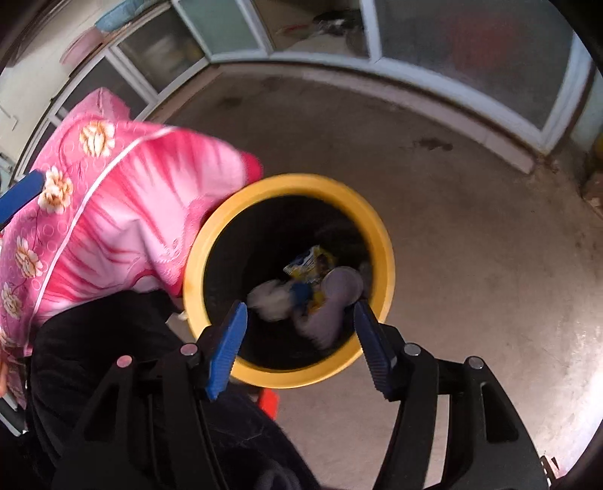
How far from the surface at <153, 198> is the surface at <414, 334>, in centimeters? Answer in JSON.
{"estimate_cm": 53.0}
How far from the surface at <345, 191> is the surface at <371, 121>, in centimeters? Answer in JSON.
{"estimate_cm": 54.0}
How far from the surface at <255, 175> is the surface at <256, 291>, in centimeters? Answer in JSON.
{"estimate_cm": 21.2}
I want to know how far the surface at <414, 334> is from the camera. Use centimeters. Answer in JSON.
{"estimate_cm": 43.8}
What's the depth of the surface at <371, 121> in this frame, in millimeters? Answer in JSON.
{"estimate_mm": 671}
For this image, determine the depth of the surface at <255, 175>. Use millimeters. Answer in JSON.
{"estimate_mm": 342}
